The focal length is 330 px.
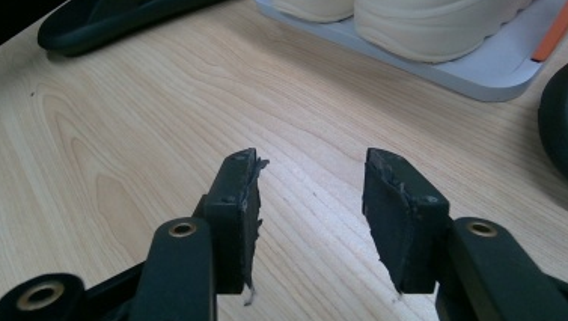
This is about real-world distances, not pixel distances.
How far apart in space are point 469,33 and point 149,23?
30.7 cm

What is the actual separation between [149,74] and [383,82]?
207 millimetres

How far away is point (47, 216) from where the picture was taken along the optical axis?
0.24 meters

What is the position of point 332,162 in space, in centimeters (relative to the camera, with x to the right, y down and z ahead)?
(3.0, 0.1, 20.3)

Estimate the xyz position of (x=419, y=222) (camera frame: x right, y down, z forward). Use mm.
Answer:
(30, 14, 72)

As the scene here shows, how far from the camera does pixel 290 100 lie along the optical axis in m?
0.24

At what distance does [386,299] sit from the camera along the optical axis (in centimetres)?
15.6

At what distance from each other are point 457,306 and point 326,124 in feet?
0.53

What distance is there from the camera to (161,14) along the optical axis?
1.097ft

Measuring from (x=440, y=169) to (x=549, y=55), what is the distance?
9.1 cm

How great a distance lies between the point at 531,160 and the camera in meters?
0.17

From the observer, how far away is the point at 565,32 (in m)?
0.18

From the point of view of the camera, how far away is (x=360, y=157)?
20.0 centimetres

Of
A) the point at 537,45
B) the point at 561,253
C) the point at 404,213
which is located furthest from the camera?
the point at 537,45

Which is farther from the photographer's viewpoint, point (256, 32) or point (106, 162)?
point (256, 32)

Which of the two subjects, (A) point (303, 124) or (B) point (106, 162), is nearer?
(A) point (303, 124)

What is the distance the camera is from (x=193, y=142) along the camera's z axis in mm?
242

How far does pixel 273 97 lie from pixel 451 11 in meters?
0.12

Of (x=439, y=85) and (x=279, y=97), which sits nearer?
(x=439, y=85)

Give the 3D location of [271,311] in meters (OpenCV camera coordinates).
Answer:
(-0.006, 0.076, 0.166)

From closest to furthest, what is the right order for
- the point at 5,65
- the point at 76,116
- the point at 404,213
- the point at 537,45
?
the point at 404,213
the point at 537,45
the point at 76,116
the point at 5,65

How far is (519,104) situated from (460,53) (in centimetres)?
4.5

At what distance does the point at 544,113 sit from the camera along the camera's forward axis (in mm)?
164
